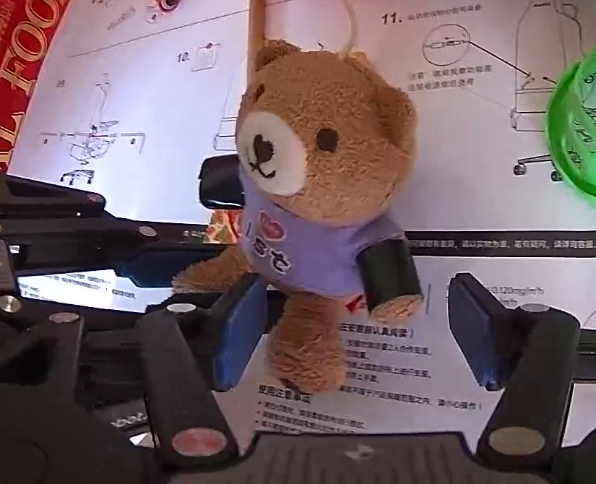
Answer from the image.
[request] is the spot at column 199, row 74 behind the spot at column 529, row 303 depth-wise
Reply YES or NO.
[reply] YES.
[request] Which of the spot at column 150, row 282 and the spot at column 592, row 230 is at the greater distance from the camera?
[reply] The spot at column 150, row 282.
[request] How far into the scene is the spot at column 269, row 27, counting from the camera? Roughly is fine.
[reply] Roughly 273 mm.
